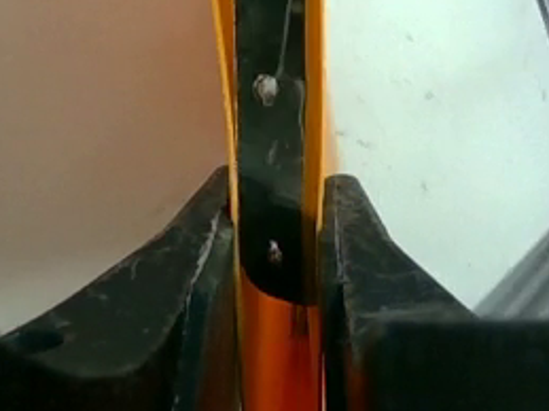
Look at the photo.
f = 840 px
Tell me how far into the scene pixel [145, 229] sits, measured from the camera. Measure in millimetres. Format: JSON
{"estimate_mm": 370}
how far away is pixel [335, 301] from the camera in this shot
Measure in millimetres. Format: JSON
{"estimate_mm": 91}
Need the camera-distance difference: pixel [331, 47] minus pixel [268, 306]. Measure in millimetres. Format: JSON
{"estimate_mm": 321}
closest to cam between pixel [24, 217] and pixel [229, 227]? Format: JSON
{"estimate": "pixel [229, 227]"}
